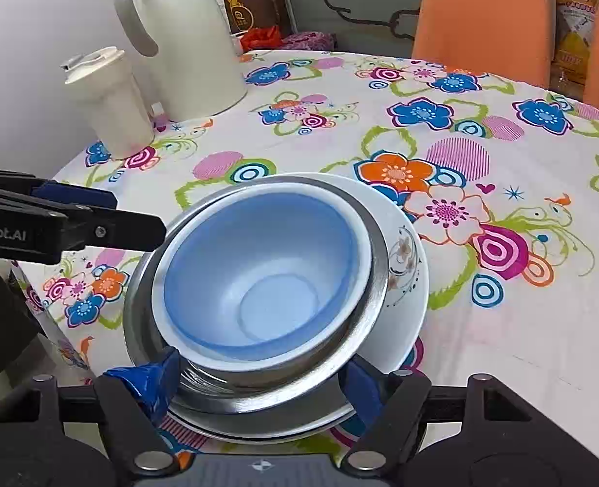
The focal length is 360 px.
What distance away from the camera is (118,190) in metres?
0.398

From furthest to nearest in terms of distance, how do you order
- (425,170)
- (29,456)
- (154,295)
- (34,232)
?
(425,170), (154,295), (34,232), (29,456)

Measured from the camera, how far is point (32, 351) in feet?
3.943

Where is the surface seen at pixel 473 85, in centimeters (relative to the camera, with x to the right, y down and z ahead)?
(24.4, -21.9, 42.9)

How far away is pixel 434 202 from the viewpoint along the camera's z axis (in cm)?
28.5

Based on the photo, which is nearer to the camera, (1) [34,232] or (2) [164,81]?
(1) [34,232]

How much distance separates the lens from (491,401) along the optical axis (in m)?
0.078

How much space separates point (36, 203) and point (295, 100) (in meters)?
0.403

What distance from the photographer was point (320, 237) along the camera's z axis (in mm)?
187

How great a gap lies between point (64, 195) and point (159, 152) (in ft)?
0.880

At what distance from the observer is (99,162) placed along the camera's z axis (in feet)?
1.549

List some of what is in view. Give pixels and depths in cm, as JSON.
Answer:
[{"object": "steel bowl", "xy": [366, 308], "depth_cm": 13.7}]

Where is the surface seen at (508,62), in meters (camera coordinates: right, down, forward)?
(0.517, -0.444, 0.699)

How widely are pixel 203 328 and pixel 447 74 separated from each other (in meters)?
0.480

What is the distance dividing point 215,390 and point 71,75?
0.433 metres

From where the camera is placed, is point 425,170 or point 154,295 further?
point 425,170

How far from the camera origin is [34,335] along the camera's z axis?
115.5 centimetres

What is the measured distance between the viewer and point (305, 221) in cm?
19.1
